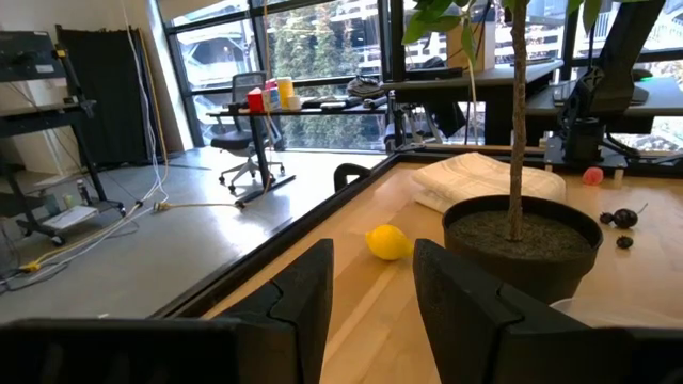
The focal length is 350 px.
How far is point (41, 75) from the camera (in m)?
2.263
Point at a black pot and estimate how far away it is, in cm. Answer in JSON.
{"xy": [546, 277], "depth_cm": 24.4}
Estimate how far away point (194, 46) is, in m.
3.879
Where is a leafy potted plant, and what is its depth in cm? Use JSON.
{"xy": [537, 251], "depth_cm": 26.9}
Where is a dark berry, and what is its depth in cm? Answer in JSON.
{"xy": [624, 241], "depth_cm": 40.5}
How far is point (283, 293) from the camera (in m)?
0.069
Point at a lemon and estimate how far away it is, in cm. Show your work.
Pixel: (390, 245)
Edge pixels: (380, 225), (397, 258)
Span in pixels = √((397 - 380)² + (258 - 225)²) = 37 px
Actual span ≈ 4.5 cm
Depth = focal length × actual span / span in pixels = 350 × 4.5 / 37 = 42.6 cm
